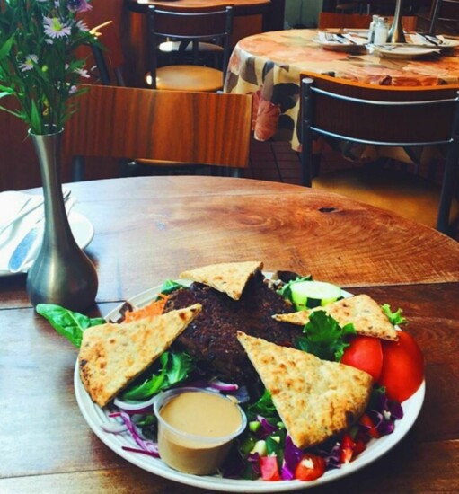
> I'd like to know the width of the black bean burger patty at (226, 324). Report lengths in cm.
10 cm
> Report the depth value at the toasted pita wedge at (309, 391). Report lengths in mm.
741 mm
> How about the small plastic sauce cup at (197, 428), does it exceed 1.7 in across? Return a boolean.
true
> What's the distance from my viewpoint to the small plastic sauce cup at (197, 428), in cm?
72 cm
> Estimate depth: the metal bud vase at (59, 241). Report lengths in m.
0.90 m
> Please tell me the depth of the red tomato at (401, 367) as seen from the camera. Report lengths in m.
0.80 m
